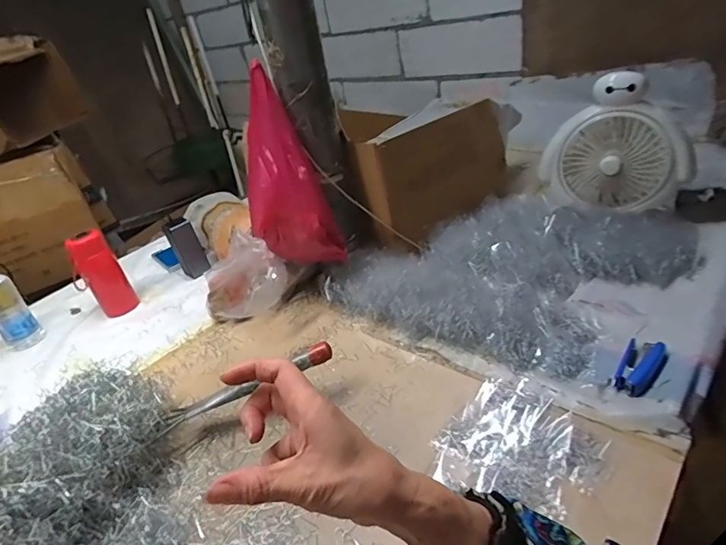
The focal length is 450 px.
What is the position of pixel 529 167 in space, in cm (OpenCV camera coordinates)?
(46.2, -29.1, 126.3)

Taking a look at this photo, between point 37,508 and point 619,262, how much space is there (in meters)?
0.86

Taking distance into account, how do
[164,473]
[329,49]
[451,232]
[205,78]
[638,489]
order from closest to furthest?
[638,489] → [164,473] → [451,232] → [329,49] → [205,78]

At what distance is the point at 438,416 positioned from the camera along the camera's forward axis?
58.5 centimetres

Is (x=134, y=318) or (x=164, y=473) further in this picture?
(x=134, y=318)

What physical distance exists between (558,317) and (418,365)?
0.23m

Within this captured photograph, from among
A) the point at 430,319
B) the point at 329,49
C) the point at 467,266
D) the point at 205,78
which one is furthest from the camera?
the point at 205,78

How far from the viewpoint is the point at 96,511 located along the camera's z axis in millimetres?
496

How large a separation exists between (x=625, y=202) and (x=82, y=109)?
85.06 inches

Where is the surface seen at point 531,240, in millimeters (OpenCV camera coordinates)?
(306, -57, 827)

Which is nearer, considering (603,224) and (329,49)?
(603,224)

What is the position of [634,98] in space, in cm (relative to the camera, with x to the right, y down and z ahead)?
(48.3, -30.9, 80.9)

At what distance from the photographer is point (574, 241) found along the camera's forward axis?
805 millimetres

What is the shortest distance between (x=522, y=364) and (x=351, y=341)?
0.27 m

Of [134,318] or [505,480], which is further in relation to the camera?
[134,318]

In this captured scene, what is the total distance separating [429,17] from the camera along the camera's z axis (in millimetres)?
1780

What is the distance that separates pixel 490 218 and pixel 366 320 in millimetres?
348

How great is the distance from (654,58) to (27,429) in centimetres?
167.7

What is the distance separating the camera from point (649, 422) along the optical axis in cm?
52.0

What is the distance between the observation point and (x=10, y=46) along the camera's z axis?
5.623 ft

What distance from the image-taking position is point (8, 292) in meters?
0.86

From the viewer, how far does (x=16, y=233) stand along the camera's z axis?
61.37 inches

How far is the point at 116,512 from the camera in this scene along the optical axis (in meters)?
0.50
